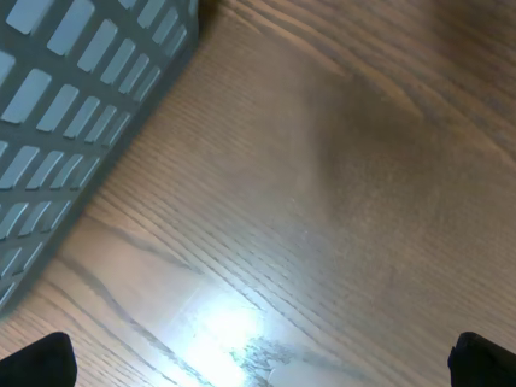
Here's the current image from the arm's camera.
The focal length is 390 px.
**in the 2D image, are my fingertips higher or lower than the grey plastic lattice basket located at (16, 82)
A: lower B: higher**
A

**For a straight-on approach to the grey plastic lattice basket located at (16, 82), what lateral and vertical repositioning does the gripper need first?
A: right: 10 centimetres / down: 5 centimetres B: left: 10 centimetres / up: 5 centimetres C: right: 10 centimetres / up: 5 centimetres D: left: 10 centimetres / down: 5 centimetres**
B

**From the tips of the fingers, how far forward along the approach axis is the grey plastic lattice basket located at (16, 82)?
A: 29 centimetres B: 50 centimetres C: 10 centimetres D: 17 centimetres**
C

